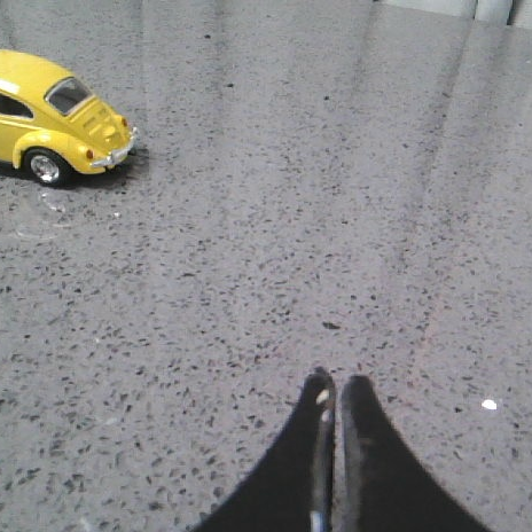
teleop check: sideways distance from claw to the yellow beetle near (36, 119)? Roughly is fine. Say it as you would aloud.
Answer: thirteen centimetres to the left
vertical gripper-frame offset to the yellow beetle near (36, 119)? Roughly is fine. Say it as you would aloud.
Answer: four centimetres up
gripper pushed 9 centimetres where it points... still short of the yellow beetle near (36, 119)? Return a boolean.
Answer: true
